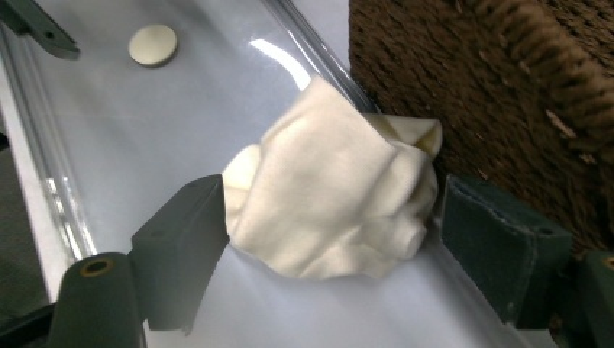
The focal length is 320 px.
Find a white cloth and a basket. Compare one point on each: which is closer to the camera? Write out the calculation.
White cloth: at (330, 186), depth ≈ 13.3 cm
Basket: at (493, 65), depth ≈ 9.8 cm
Depths: 9.8 < 13.3
Closer: basket
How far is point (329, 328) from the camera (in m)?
0.16
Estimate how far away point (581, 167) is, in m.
0.09
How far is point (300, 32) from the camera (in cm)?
22.4
